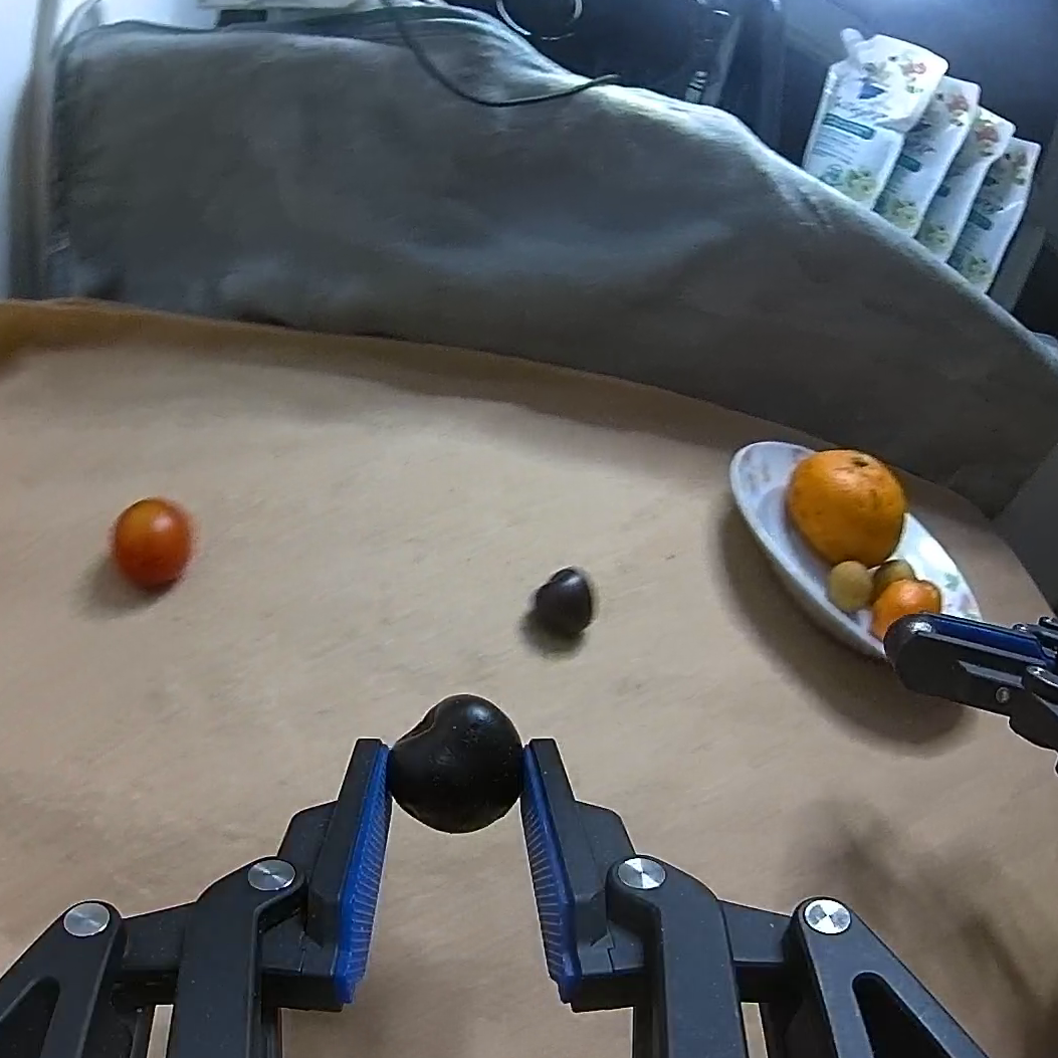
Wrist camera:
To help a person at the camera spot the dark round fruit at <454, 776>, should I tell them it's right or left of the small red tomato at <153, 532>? Right.
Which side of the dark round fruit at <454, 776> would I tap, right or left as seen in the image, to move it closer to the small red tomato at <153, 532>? Right.
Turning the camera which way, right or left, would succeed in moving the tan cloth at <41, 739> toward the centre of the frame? Left.
